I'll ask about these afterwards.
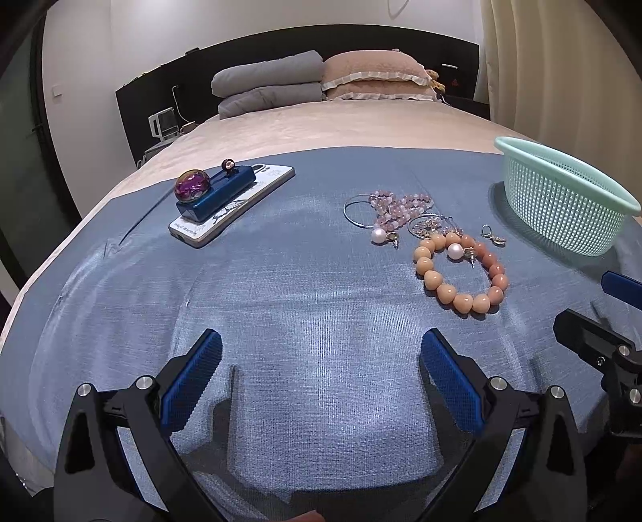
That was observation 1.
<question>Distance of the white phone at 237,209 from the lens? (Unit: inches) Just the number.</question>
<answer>9.7</answer>
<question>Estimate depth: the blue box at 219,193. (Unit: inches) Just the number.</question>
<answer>9.6</answer>
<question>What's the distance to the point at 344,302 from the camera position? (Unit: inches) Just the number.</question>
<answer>5.8</answer>
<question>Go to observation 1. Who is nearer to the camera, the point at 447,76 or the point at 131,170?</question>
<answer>point at 447,76</answer>
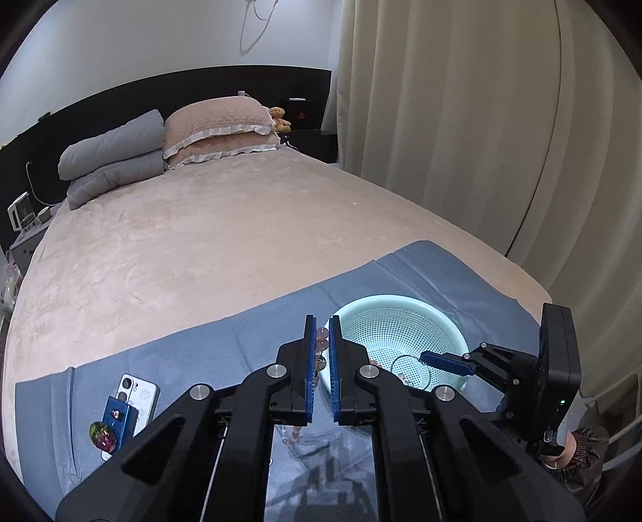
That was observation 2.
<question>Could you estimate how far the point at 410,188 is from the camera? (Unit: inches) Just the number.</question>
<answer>54.5</answer>
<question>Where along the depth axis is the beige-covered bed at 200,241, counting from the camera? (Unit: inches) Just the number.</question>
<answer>22.5</answer>
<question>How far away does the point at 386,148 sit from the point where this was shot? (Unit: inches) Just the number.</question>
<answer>56.0</answer>
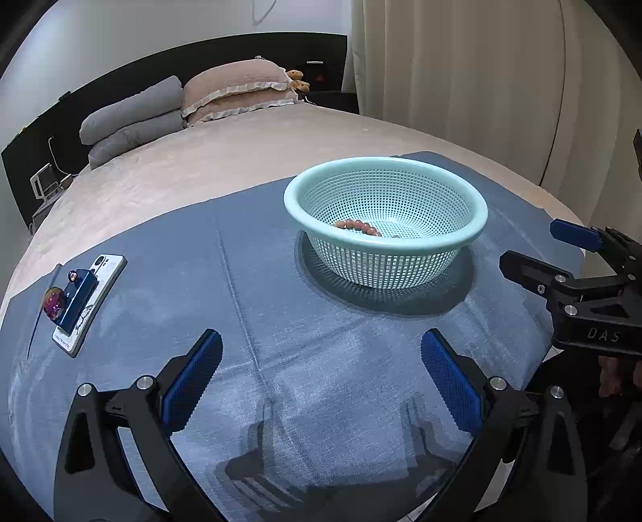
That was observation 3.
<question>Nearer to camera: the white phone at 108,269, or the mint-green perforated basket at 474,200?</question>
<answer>mint-green perforated basket</answer>
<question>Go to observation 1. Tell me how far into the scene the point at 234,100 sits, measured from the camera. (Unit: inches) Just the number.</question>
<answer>43.2</answer>
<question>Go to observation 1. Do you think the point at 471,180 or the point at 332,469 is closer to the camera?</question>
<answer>point at 332,469</answer>
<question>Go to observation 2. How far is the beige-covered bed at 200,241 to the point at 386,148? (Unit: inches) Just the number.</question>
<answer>51.2</answer>
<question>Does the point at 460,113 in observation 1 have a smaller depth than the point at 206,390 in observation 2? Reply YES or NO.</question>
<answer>NO</answer>
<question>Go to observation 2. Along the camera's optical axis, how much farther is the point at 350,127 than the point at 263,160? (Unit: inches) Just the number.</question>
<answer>15.1</answer>
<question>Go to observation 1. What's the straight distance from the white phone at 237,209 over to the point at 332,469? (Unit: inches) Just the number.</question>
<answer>9.5</answer>
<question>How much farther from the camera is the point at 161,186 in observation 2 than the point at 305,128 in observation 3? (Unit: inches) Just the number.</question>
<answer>6.4</answer>
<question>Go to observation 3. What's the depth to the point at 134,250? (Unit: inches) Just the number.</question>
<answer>11.3</answer>
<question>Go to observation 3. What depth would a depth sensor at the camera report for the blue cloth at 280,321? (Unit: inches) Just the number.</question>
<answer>8.3</answer>
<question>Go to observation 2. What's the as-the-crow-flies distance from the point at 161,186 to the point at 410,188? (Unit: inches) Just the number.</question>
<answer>52.7</answer>
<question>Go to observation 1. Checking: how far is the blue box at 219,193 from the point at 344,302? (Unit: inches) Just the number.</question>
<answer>7.3</answer>
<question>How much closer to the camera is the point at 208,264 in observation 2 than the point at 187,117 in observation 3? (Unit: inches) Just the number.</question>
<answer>21.9</answer>
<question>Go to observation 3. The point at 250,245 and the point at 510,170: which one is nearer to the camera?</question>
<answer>point at 250,245</answer>
